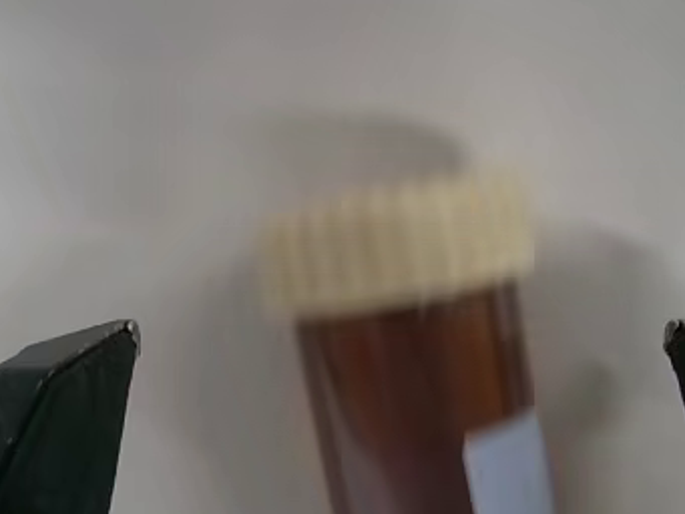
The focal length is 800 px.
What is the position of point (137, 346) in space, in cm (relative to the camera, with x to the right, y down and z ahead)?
(-2.8, 1.2, 10.7)

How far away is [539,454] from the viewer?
0.314 ft

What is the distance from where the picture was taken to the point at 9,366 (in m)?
0.08

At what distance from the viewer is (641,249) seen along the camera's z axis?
0.11 m

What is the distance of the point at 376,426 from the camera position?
0.303 feet

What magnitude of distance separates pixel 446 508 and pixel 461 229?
3.2 centimetres

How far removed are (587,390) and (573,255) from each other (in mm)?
19

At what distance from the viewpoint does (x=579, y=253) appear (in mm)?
109

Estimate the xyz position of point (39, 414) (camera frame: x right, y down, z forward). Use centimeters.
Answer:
(-2.8, 1.5, 7.2)

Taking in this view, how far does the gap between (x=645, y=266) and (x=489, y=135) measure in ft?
0.09

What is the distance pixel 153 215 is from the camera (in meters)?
0.11

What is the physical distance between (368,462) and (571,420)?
3.2cm

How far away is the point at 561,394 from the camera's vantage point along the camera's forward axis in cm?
10.8

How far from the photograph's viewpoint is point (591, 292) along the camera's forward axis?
0.11 meters

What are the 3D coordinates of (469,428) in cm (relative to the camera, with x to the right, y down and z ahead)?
(1.5, 2.0, 9.1)

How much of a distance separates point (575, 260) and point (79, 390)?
0.07 m

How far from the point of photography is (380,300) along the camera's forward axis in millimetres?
90
